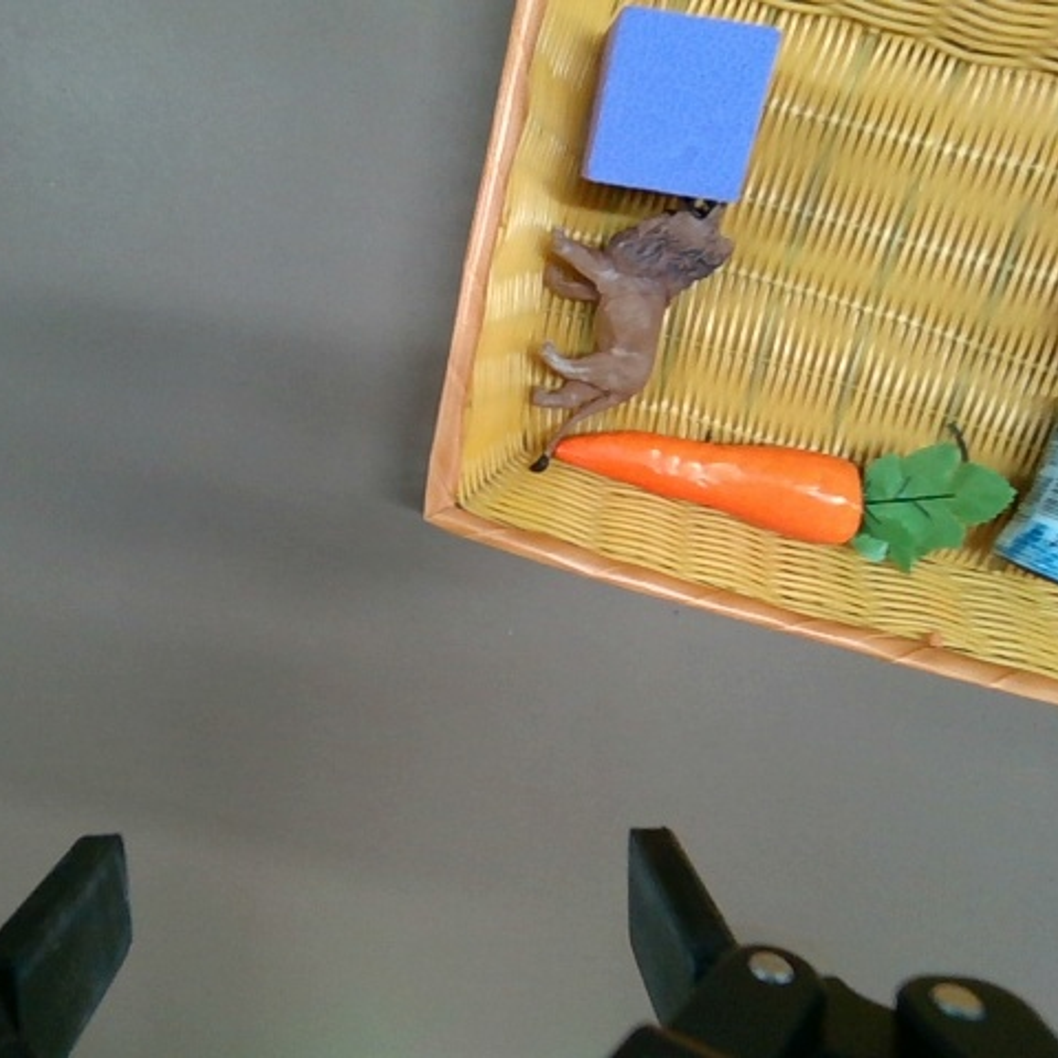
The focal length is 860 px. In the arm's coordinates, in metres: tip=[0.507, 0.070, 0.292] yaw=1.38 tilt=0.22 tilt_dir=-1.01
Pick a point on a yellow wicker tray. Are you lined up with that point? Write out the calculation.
Yellow wicker tray: pixel (933, 219)
Where the gripper would land: (488, 535)
Error right in the image ≈ 0.193 m
Error up in the image ≈ 0.135 m
Image right, in the arm's axes = (cos(yaw), sin(yaw)) = (cos(1.38), sin(1.38)) = (0.190, 0.982)
Image up, in the arm's axes = (-sin(yaw), cos(yaw)) = (-0.982, 0.190)
Move = error right × image right + error up × image up = 0.193 × (0.190, 0.982) + 0.135 × (-0.982, 0.190) = (-0.096, 0.215) m
New position = tip + move = (0.507, 0.070) + (-0.096, 0.215) = (0.411, 0.285) m
Distance to move = √((-0.096)² + 0.215²) = 0.235 m
Lined up (within 0.02 m)? 0.235 ≥ 0.02, so no
